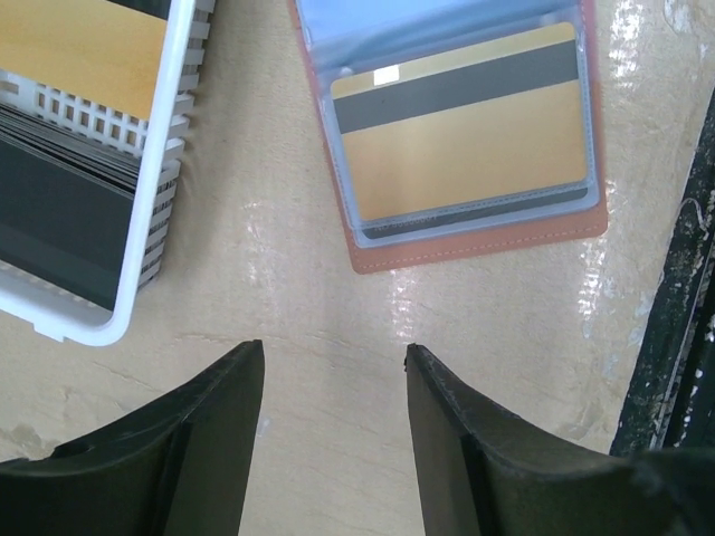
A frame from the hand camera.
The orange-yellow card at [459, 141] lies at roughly 7 in from the camera.
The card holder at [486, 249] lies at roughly 8 in from the camera.
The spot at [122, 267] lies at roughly 7 in from the camera.
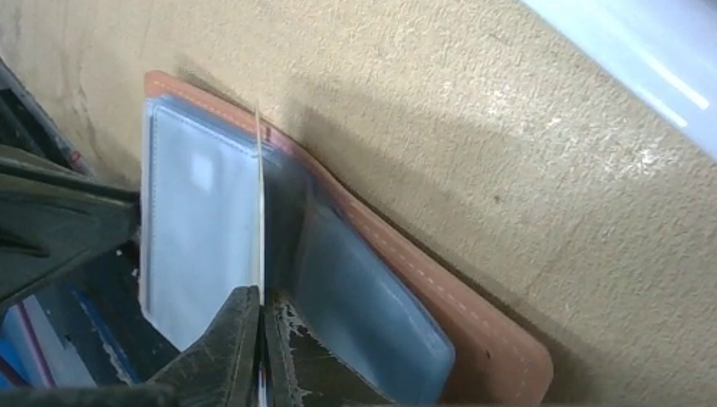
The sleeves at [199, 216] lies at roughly 8 in from the camera.
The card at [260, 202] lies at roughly 7 in from the camera.
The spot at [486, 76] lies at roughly 5 in from the camera.
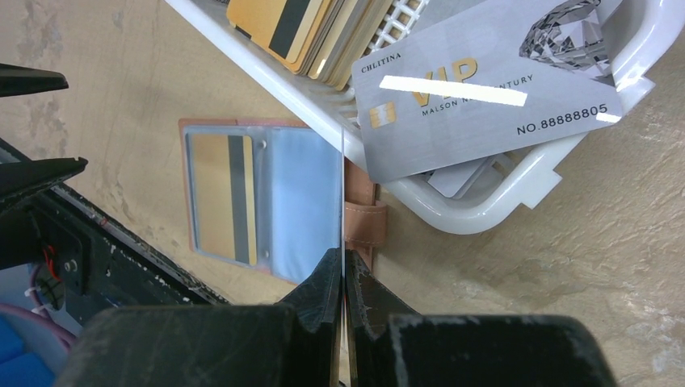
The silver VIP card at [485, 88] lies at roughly 5 in from the camera.
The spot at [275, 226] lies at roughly 9 in from the camera.
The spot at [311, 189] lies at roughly 8 in from the camera.
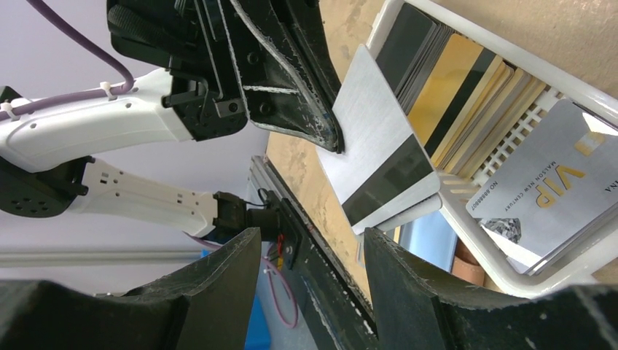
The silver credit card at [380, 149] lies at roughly 5 in from the camera.
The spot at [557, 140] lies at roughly 7 in from the camera.
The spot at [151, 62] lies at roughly 10 in from the camera.
